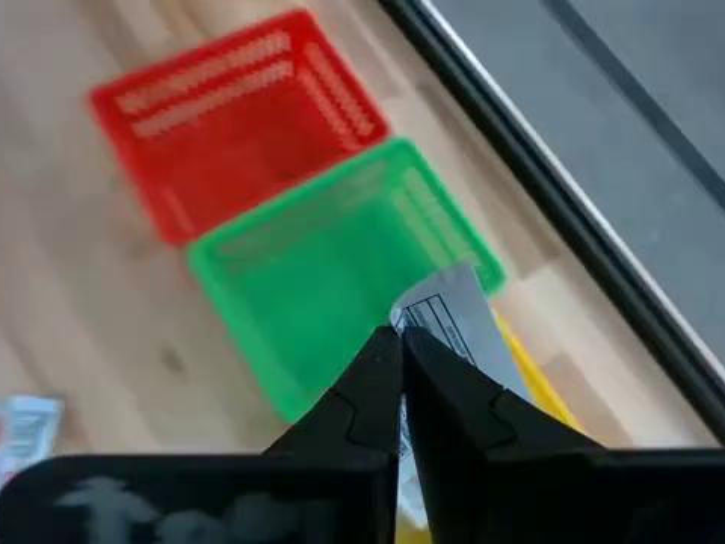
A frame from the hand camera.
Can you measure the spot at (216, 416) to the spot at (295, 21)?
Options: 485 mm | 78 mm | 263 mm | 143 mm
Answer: 263 mm
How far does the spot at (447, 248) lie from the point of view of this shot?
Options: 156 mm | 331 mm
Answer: 331 mm
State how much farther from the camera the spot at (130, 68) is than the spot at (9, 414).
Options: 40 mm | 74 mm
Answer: 74 mm
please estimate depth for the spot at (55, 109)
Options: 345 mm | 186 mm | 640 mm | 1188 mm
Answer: 345 mm
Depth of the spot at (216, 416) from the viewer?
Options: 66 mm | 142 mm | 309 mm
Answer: 309 mm
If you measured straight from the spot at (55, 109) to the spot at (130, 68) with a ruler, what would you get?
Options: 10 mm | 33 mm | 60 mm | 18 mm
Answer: 60 mm
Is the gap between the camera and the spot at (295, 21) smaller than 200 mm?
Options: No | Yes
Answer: No
